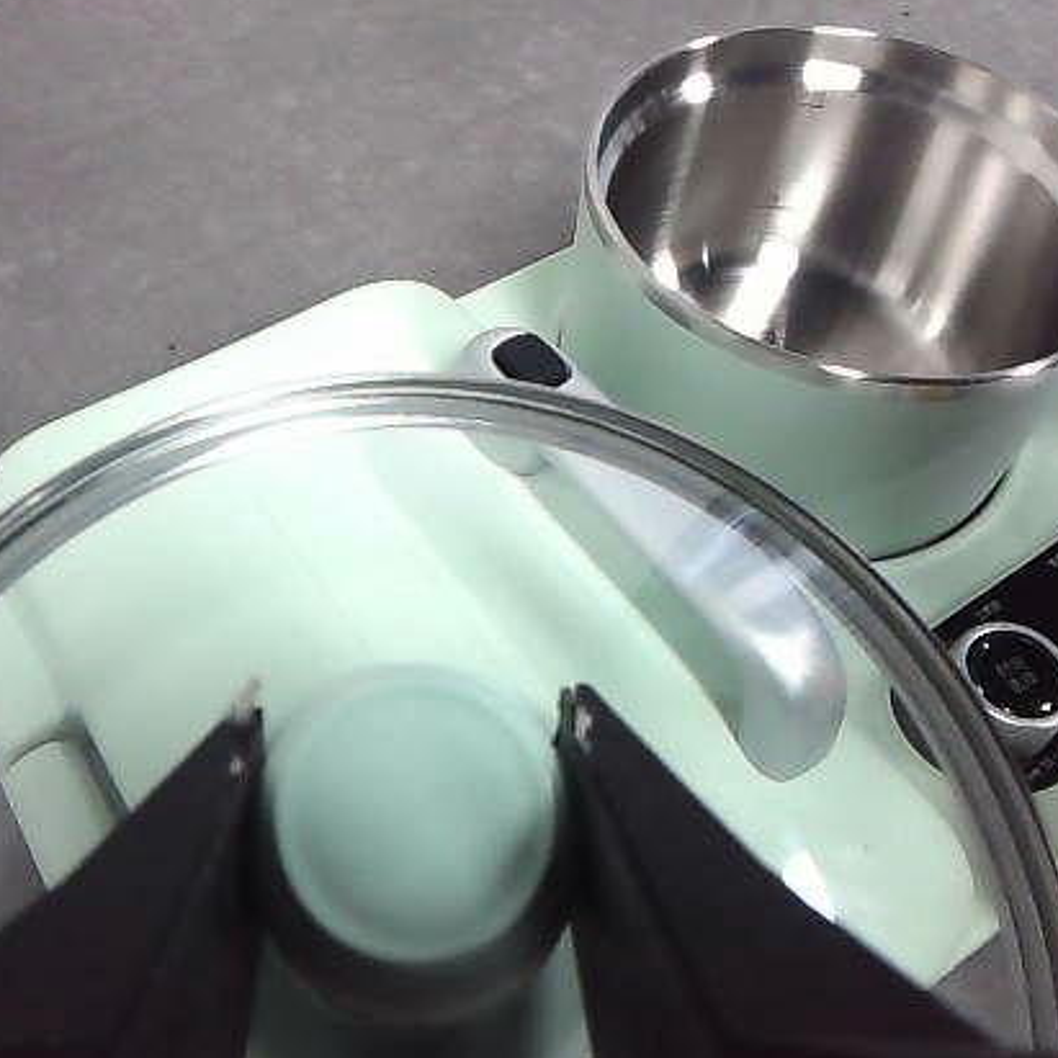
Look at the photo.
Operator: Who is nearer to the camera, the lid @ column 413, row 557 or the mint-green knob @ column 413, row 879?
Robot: The mint-green knob.
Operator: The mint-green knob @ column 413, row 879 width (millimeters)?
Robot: Around 26 mm.
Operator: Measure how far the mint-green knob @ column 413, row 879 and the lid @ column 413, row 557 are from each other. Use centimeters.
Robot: Around 21.4 cm.
